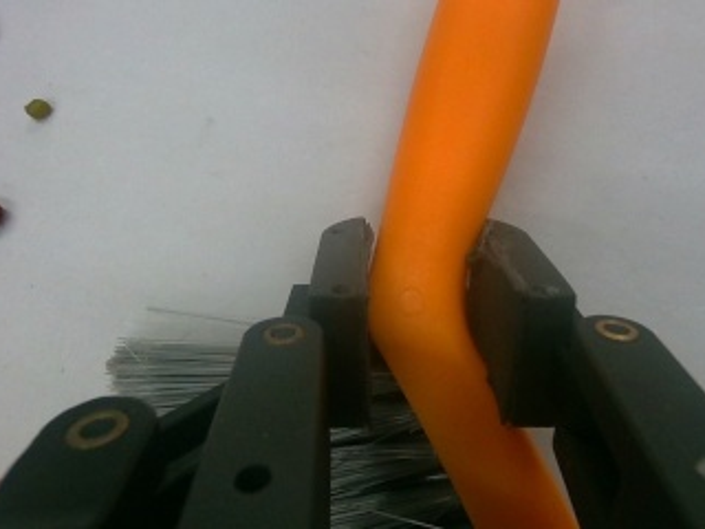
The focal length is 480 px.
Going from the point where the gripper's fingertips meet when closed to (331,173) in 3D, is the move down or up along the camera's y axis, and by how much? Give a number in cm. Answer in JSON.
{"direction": "up", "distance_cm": 3.0}

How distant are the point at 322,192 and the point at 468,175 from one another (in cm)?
4.2

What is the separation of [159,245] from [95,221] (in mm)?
18

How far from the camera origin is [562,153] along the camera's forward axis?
0.109 m

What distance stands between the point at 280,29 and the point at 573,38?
0.073m

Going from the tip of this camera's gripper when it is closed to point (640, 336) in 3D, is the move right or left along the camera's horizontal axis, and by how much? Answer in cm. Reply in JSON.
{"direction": "right", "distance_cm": 2.6}

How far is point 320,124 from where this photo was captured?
0.117 meters

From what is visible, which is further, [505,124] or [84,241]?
[84,241]

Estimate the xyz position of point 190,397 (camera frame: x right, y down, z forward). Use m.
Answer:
(-0.034, 0.028, 0.102)

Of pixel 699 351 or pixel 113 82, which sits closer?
pixel 699 351

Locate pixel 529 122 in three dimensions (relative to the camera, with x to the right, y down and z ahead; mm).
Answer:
(42, -34, 111)

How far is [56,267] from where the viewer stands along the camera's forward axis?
0.119 meters

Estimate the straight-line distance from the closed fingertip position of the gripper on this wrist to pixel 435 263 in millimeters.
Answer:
30

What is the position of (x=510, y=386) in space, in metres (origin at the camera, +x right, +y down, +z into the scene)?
(0.025, 0.019, 0.073)

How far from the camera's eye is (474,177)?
8.3 cm

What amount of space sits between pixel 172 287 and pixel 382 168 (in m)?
0.057

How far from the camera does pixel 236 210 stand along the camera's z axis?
116mm

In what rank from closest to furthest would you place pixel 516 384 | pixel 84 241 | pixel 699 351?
pixel 516 384, pixel 699 351, pixel 84 241

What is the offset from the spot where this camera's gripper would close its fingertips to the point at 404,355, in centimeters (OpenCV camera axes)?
(-0.7, 0.8, -2.8)

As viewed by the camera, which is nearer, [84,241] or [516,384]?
[516,384]

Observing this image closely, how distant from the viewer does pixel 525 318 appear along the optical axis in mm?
69

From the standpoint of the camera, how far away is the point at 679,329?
0.100m

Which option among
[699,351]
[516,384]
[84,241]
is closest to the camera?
[516,384]

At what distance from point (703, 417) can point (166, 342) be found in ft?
0.335

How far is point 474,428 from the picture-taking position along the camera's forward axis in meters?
0.080

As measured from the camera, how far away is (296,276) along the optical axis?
0.366 ft

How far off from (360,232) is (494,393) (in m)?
0.038
